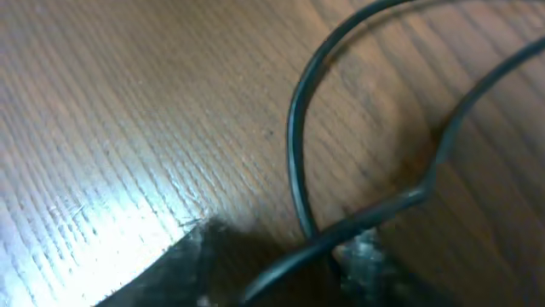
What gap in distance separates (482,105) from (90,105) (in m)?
0.16

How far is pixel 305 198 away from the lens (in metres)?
0.10

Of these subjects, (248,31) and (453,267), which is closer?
(453,267)

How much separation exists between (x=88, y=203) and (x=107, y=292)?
0.03 m

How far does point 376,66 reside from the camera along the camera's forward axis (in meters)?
0.12

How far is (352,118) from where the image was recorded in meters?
0.11

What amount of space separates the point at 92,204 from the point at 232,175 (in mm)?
54

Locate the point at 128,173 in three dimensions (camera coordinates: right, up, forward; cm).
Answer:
(-5.5, -0.8, 10.6)

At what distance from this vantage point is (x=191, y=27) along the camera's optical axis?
11.9cm

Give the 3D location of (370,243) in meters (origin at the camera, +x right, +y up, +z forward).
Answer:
(0.036, -0.033, 0.100)

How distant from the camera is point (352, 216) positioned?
10.2cm

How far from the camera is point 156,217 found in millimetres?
103

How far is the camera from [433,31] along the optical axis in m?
0.12

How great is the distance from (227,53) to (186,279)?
8.7cm

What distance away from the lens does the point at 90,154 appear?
0.355ft

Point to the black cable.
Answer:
[291,145]
